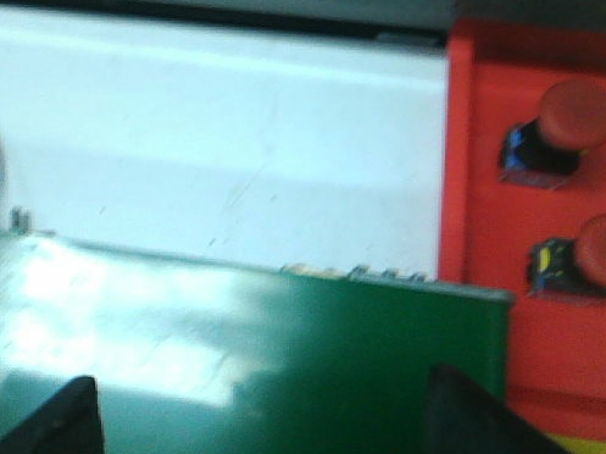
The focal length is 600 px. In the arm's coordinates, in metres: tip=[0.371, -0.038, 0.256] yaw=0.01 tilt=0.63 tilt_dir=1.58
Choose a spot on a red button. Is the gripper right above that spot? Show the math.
Red button: at (578, 117)
Going straight down, the gripper lands at: (274, 420)
Error right in the picture ≈ 0.152 m
Error up in the picture ≈ 0.141 m
Picture right, in the arm's axes = (cos(yaw), sin(yaw)) = (cos(0.01), sin(0.01)) = (1.000, 0.010)
Picture up, in the arm's axes = (-sin(yaw), cos(yaw)) = (-0.010, 1.000)
Move = error right * picture right + error up * picture up = 0.152 * (1.000, 0.010) + 0.141 * (-0.010, 1.000) = (0.151, 0.143) m
New position = tip + move = (0.371, -0.038) + (0.151, 0.143) = (0.522, 0.105) m
Distance to move = sqrt(0.151^2 + 0.143^2) = 0.208 m
Lined up (within 0.02 m)? 0.208 >= 0.02, so no
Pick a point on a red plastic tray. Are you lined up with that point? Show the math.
Red plastic tray: at (582, 359)
Going straight down, the gripper lands at: (274, 420)
Error right in the picture ≈ 0.176 m
Error up in the picture ≈ 0.031 m
Picture right, in the arm's axes = (cos(yaw), sin(yaw)) = (cos(0.01), sin(0.01)) = (1.000, 0.010)
Picture up, in the arm's axes = (-sin(yaw), cos(yaw)) = (-0.010, 1.000)
Move = error right * picture right + error up * picture up = 0.176 * (1.000, 0.010) + 0.031 * (-0.010, 1.000) = (0.176, 0.033) m
New position = tip + move = (0.371, -0.038) + (0.176, 0.033) = (0.547, -0.005) m
Distance to move = sqrt(0.176^2 + 0.033^2) = 0.179 m
Lined up (within 0.02 m)? 0.179 >= 0.02, so no
